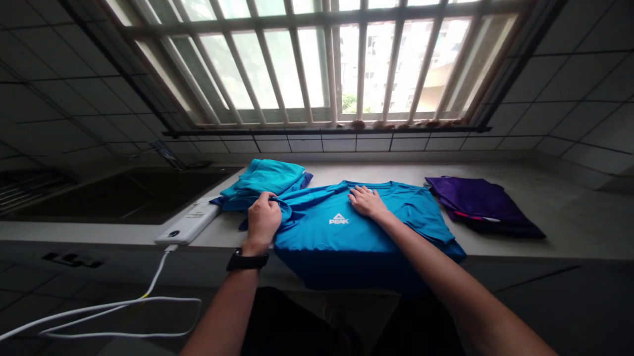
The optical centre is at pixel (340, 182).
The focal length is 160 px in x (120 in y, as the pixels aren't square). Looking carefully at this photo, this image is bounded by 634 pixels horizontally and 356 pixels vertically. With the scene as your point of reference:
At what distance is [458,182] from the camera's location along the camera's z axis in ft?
1.638

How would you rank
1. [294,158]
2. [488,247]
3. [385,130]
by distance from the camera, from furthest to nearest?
[294,158] > [385,130] > [488,247]

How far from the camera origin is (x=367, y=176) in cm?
60.0

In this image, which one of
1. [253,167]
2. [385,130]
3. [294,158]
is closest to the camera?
[253,167]

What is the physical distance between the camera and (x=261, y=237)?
10.90 inches

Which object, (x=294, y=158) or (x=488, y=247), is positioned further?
(x=294, y=158)

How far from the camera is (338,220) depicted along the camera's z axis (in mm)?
401

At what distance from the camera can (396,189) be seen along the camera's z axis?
513 millimetres

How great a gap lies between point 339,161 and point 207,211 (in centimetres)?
54.8

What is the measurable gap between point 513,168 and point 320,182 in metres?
0.828

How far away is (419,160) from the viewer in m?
0.731

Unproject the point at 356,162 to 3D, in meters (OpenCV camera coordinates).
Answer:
(0.078, -0.128, 0.750)

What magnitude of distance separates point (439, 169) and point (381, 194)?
1.127ft

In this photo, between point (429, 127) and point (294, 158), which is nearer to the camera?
point (429, 127)

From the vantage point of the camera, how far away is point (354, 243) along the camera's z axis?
34.0 cm

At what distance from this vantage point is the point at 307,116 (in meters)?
0.618

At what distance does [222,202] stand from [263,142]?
0.403 meters

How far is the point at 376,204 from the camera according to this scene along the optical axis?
0.406 meters

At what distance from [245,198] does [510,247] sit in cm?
61.2

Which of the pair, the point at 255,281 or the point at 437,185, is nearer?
the point at 255,281

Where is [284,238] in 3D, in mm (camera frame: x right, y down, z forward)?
(-129, 169, 357)

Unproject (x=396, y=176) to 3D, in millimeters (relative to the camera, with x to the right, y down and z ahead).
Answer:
(212, -32, 596)

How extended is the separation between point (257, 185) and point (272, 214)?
0.423 ft
